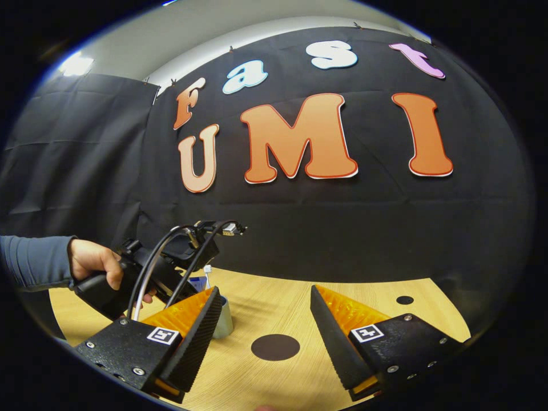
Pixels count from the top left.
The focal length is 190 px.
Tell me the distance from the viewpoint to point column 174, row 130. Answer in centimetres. 77.5 cm
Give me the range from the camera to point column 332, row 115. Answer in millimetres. 451 mm
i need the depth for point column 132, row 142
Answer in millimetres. 777 mm
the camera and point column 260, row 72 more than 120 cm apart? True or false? false
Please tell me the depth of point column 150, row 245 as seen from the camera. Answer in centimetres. 83.0 cm
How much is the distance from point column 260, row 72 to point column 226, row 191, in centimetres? 56.8 cm
